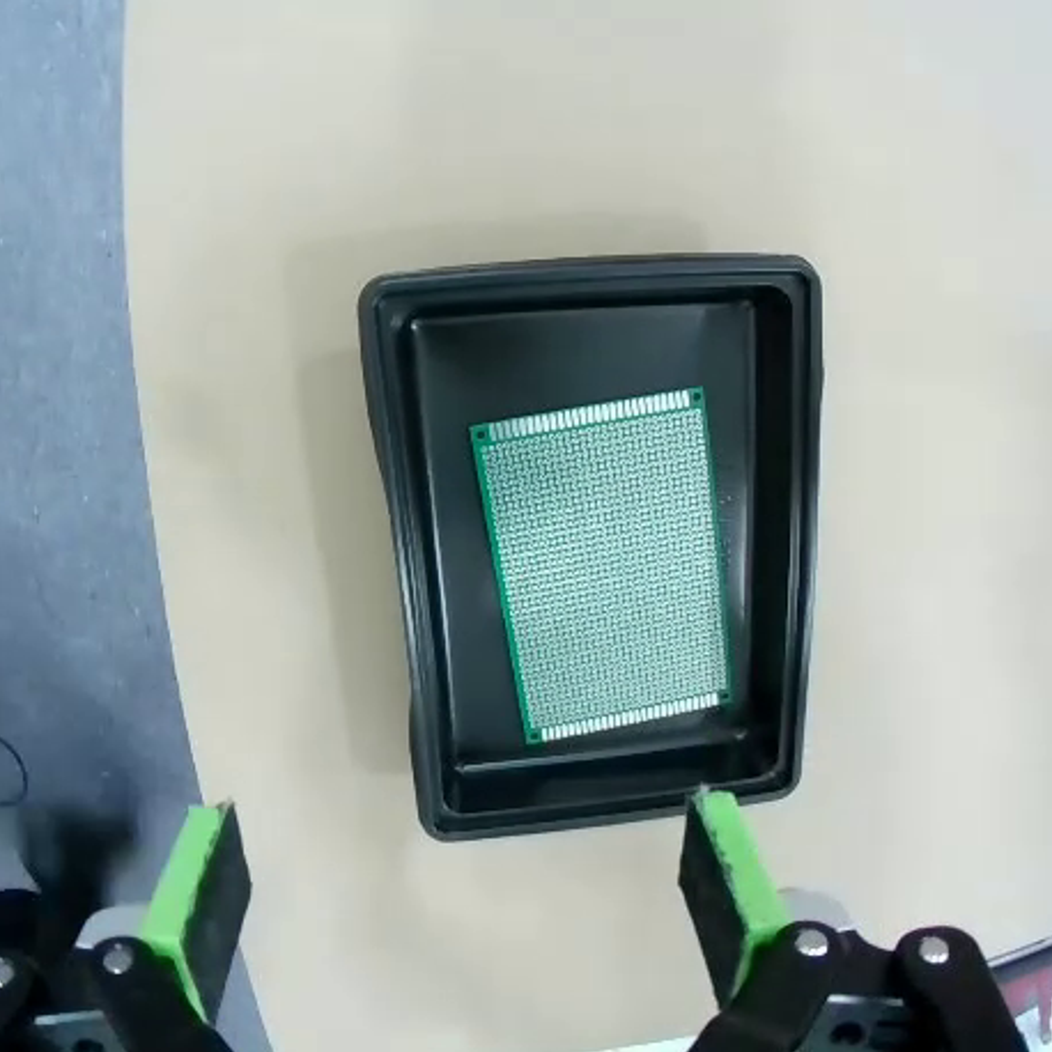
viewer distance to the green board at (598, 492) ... 275 millimeters
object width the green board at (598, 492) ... 80 millimeters
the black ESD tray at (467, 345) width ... 132 millimeters
